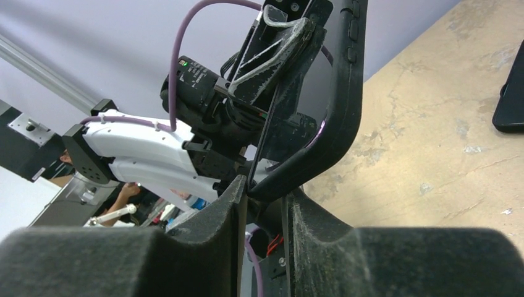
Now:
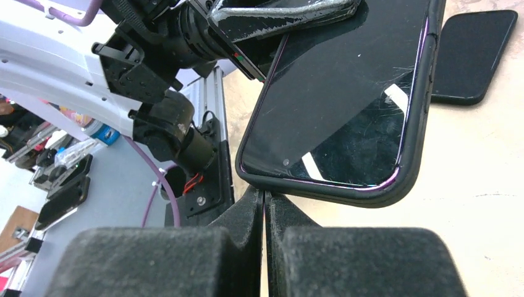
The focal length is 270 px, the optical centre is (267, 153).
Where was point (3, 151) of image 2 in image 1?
[132, 225]
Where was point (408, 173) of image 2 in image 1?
moved
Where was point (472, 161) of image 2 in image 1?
out of view
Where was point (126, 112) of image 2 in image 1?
[211, 185]
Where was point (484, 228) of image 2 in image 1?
out of view
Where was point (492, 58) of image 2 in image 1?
out of view
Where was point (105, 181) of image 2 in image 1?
hidden
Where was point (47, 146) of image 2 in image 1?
[161, 218]
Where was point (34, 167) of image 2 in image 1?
hidden
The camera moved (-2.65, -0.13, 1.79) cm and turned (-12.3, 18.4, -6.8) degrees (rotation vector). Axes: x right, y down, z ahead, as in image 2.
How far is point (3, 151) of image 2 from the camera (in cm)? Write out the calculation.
In image 1: (132, 225)
Lens distortion: small
Corrected for the turn = (132, 225) rotated by (12.3, -18.4, 6.8) degrees = (-2, 150)
Parallax in x = -2 - 3 = -5 px, too small to triangulate
Estimated depth ≈ 130.4 cm
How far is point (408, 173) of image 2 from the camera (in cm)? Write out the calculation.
In image 1: it moved, so can't triangulate
Estimated depth ≈ 7.6 cm
